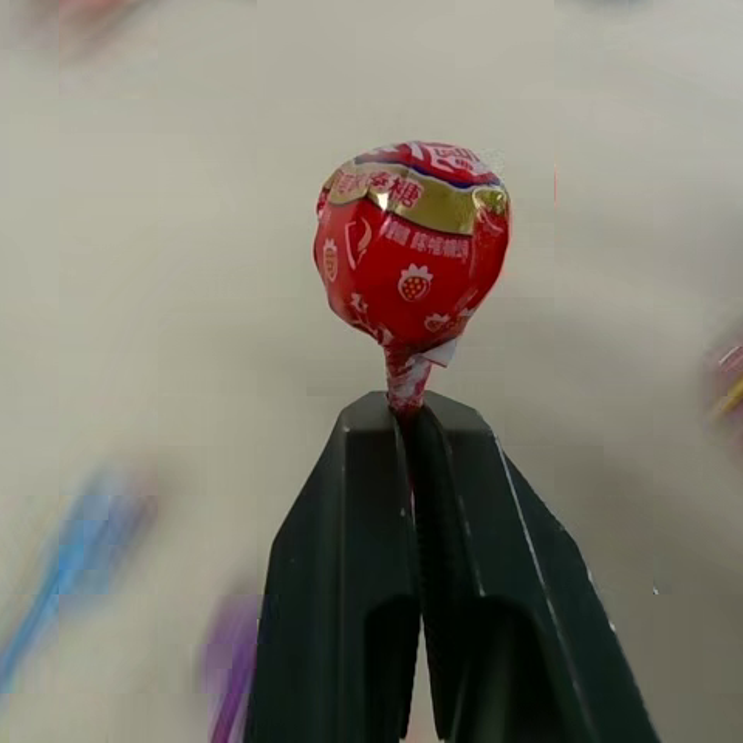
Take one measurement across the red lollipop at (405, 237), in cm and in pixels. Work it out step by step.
Actual span ≈ 2.8 cm
Opposite edges: (350, 326), (462, 149)
Apparent span = √((462 − 350)² + (326 − 149)²) = 209 px
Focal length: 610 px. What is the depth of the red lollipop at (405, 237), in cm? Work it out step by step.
Depth = focal length × actual span ÷ apparent span = 610 × 2.8 ÷ 209 = 8.2 cm
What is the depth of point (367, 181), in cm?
7.8
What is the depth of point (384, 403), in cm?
8.7
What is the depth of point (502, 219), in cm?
8.0
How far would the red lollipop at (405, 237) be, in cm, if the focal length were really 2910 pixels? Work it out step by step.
Depth = focal length × actual span ÷ apparent span = 2910 × 2.8 ÷ 209 = 39.0 cm
